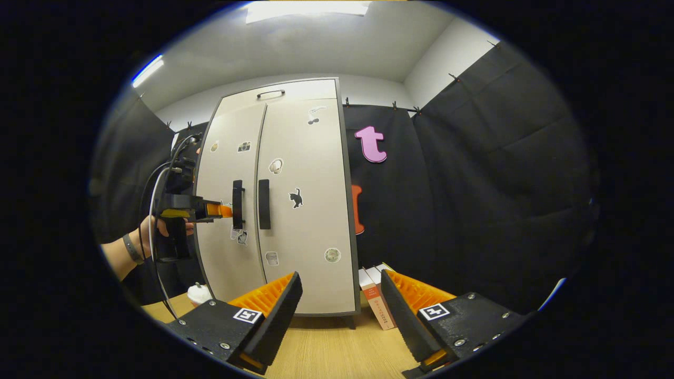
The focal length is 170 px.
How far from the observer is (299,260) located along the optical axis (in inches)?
16.66

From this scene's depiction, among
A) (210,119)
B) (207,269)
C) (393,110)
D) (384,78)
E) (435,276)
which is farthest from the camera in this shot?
(384,78)

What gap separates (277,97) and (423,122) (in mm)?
989

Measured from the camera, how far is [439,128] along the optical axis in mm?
861

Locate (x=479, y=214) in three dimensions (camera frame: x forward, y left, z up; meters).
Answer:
(0.612, -0.700, -0.117)

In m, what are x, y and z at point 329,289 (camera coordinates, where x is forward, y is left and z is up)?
(0.415, 0.023, -0.313)

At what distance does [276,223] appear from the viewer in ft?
1.425

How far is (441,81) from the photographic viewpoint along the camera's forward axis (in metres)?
1.097

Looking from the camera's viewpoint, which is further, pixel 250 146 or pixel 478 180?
pixel 478 180

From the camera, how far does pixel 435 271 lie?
2.676 feet

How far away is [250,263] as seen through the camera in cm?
41.2

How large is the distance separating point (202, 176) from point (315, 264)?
0.496 meters

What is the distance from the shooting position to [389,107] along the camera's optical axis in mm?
1086

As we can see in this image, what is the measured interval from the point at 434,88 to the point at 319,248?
1.949 meters

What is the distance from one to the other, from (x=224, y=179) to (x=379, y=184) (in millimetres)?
785

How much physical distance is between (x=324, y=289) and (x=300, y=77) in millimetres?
2298

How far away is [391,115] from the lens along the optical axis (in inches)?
42.17

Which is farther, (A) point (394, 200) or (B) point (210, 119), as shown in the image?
(A) point (394, 200)

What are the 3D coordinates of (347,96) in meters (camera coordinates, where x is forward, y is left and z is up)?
(1.556, -0.102, 1.200)

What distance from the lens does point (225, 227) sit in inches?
16.75

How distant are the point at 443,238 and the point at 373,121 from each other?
0.968m

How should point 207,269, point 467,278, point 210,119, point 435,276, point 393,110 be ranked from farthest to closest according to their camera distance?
point 393,110 > point 435,276 > point 467,278 > point 210,119 > point 207,269

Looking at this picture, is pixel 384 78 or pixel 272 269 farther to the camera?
pixel 384 78
